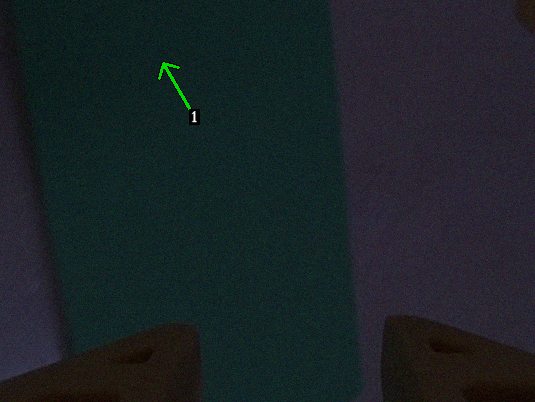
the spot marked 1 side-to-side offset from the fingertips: left by 3 cm
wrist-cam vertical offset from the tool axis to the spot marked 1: up by 2 cm
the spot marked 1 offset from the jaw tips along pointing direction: 7 cm
